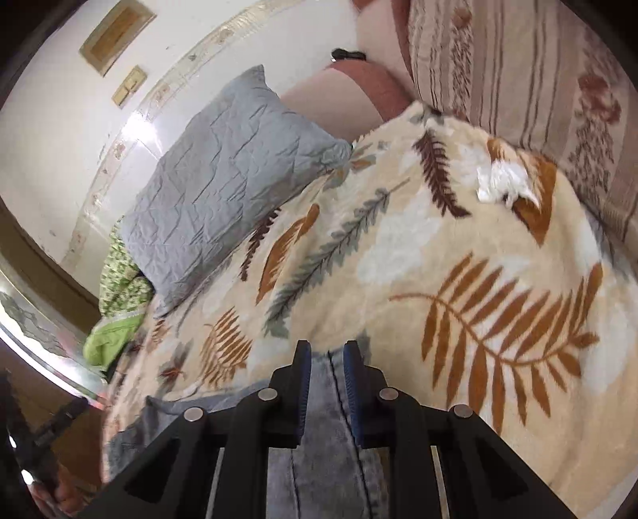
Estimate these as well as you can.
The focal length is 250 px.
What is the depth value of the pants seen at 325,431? It's 15.2 cm away.
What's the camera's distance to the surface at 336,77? I'd say 47.6 cm.
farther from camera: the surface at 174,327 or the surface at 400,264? Farther: the surface at 174,327
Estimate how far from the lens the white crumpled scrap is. Maybe 18.2 cm.
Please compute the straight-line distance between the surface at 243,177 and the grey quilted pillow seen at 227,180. roughly 3.9 cm
